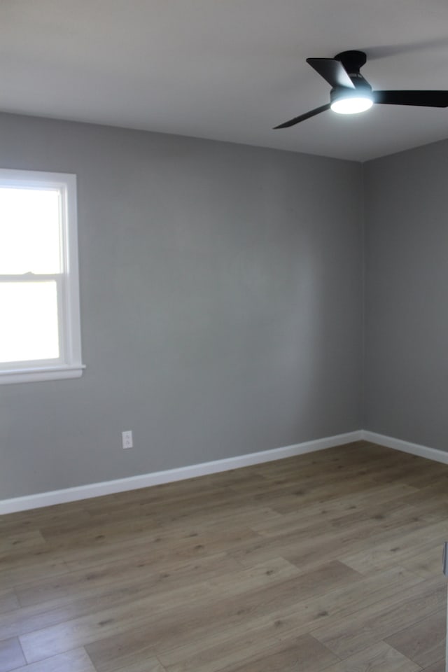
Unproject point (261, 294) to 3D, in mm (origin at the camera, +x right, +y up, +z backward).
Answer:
(300, 334, -4500)

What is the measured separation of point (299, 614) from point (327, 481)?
1.74 metres

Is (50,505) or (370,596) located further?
(50,505)

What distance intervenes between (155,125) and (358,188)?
2077mm

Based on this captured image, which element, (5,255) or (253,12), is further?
(5,255)

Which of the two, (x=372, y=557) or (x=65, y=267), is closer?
(x=372, y=557)

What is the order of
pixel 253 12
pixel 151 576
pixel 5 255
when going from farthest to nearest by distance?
pixel 5 255 > pixel 151 576 > pixel 253 12

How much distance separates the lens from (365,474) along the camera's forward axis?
425 centimetres

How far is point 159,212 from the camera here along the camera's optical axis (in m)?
3.99

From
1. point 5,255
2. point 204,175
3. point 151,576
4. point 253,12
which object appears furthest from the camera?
point 204,175

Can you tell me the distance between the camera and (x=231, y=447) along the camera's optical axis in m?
4.43

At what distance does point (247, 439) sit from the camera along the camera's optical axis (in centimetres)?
450

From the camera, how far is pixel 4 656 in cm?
218

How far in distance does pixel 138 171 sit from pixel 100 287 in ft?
2.79

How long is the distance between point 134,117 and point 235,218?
3.68ft

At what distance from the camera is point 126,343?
3.92m

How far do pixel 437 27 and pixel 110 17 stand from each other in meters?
1.37

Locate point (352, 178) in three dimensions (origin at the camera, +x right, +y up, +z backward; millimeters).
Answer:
(1135, 1395, -4965)

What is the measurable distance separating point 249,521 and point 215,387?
1.19m

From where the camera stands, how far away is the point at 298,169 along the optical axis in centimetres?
462

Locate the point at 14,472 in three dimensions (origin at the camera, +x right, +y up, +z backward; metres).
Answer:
(-1.33, -0.87, -3.57)

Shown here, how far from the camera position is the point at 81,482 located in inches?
150

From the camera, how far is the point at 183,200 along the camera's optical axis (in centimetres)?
408
